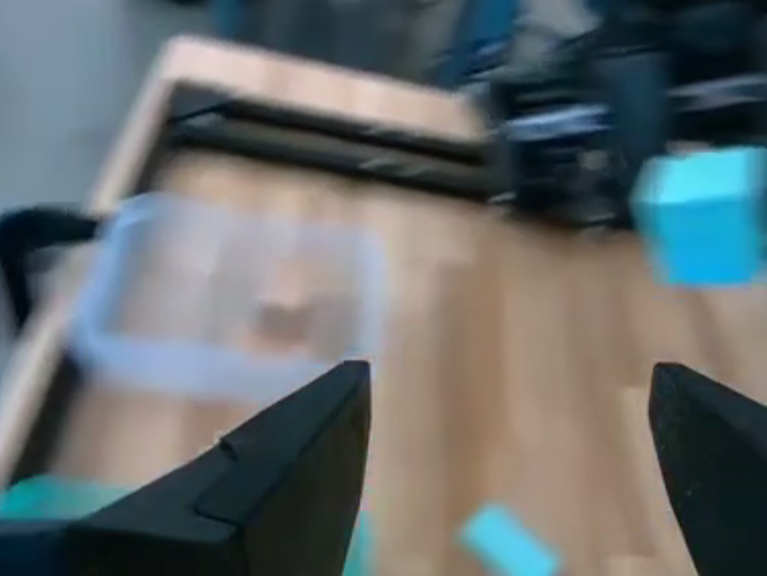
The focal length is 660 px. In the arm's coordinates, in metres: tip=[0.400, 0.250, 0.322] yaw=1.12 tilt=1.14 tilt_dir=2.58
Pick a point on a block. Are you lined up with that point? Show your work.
Block: pixel (519, 558)
Going straight down, the gripper lands: below the picture
Offset right in the picture ≈ 0.108 m
Offset up in the picture ≈ 0.106 m
Picture right, in the arm's axes = (cos(yaw), sin(yaw)) = (cos(1.12), sin(1.12)) = (0.436, 0.900)
Picture up, in the arm's axes = (-sin(yaw), cos(yaw)) = (-0.900, 0.436)
Move = offset right × picture right + offset up × picture up = 0.108 × (0.436, 0.900) + 0.106 × (-0.900, 0.436) = (-0.048, 0.143) m
Target = tip + move = (0.400, 0.250) + (-0.048, 0.143) = (0.352, 0.393) m
Distance to move = √((-0.048)² + 0.143²) = 0.151 m
Lined up (within 0.02 m)? 0.151 ≥ 0.02, so no
